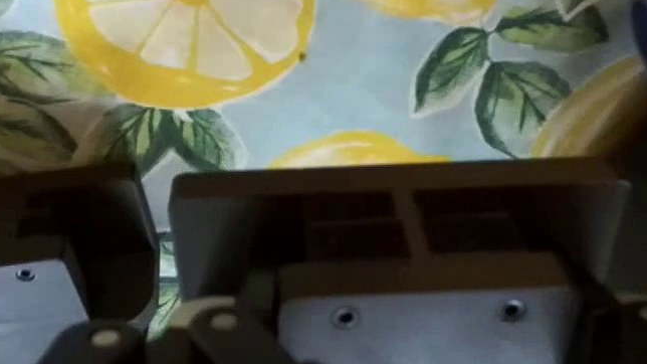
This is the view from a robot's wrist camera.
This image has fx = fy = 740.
Question: Which is nearer in depth, the spot at (x=332, y=155) or the spot at (x=160, y=68)?
Answer: Looks like the spot at (x=160, y=68).

Question: please estimate depth for the spot at (x=127, y=216)
I need it in meters.
Answer: It's about 0.259 m away.

Question: How far is the spot at (x=127, y=216) from the spot at (x=46, y=130) (meters)?
Answer: It's about 0.041 m.

Question: Can you tell how far the spot at (x=207, y=135) is from the camera (meters)?
Answer: Around 0.258 m.

Question: What distance is the spot at (x=75, y=11) from the camera at (meters)?
Answer: 0.221 m from the camera.

Question: Please report the distance between the lens and the spot at (x=391, y=146). I need it in meters.
Answer: 0.276 m from the camera.

